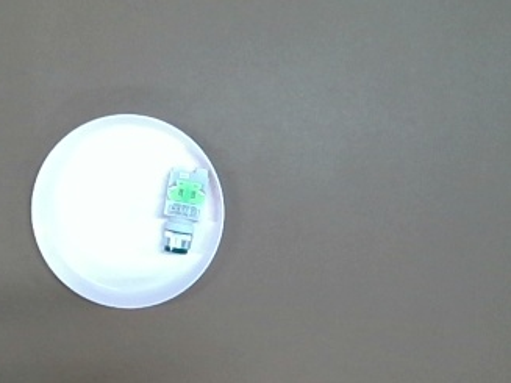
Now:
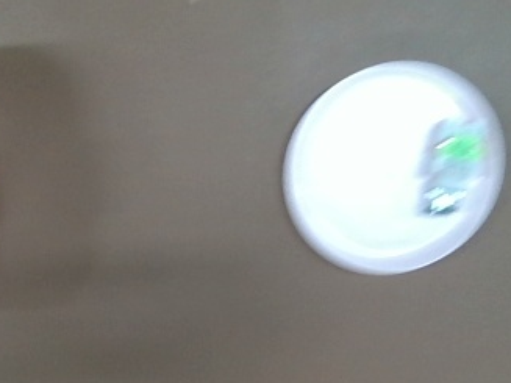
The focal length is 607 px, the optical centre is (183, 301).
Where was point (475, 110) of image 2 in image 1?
[199, 158]
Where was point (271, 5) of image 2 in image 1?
[11, 55]
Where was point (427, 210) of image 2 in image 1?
[166, 249]
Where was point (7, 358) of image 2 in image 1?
out of view
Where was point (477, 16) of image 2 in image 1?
[198, 74]
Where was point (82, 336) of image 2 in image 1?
out of view
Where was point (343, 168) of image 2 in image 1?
[85, 209]
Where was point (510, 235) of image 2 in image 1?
[241, 272]
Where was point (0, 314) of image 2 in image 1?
out of view
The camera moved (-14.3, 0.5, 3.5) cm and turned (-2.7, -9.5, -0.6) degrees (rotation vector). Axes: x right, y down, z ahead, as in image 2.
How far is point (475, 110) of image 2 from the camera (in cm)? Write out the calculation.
Match in image 1: (199, 158)
Lens distortion: small
Without the rotation = (199, 158) rotated by (2.7, 9.5, 0.6) degrees = (304, 125)
Shift in x = 304 - 475 = -171 px
Pixels from centre = 304 - 183 = 121 px
Depth = (focal length * move right - pixels from centre * move ahead) / shift = (607 * (-14.3) - 121 * 3.5) / (-171) = (-8680.1 - 423.5) / (-171) = -9103.6 / (-171) = 53.2 cm
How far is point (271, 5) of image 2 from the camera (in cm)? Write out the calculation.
Match in image 1: (11, 55)
Lens distortion: small
Without the rotation = (11, 55) rotated by (2.7, 9.5, 0.6) degrees = (116, 28)
Shift in x = 116 - 271 = -155 px
Pixels from centre = 116 - 183 = -67 px
Depth = (focal length * move right - pixels from centre * move ahead) / shift = (607 * (-14.3) - (-67) * 3.5) / (-155) = (-8680.1 - (-234.5)) / (-155) = -8445.6 / (-155) = 54.5 cm
